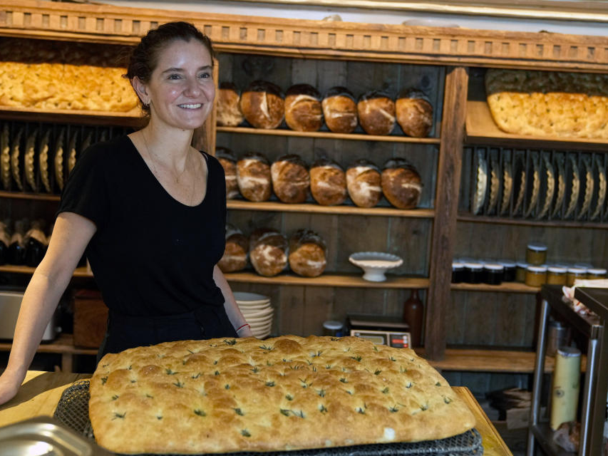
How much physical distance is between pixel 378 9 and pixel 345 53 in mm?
533

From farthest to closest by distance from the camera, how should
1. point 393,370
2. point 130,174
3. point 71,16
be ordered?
point 71,16 → point 130,174 → point 393,370

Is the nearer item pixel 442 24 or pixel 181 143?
pixel 181 143

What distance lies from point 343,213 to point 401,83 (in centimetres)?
81

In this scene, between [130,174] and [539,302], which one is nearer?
[130,174]

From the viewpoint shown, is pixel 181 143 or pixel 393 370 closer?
pixel 393 370

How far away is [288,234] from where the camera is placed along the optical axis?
370cm

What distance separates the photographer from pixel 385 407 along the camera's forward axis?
1.18 meters

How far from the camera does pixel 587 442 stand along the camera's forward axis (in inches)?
86.0

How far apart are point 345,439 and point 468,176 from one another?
9.08 ft

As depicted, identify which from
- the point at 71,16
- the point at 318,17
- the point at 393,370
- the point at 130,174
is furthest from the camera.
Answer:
the point at 318,17

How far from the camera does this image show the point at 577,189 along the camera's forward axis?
11.1ft

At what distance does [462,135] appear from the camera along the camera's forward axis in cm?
324

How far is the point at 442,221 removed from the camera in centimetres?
333

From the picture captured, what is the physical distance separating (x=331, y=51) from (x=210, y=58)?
139 cm

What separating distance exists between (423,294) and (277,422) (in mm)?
2789

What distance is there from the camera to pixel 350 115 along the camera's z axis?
11.0 feet

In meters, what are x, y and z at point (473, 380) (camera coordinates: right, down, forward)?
(0.98, 0.88, 3.93)

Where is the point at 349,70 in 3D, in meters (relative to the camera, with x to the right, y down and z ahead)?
(0.24, -0.83, 3.61)

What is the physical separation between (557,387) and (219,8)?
241cm

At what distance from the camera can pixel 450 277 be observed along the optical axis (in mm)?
3388

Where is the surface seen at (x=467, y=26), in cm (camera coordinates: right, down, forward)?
(85, -104, 353)

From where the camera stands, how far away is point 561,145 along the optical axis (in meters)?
3.32
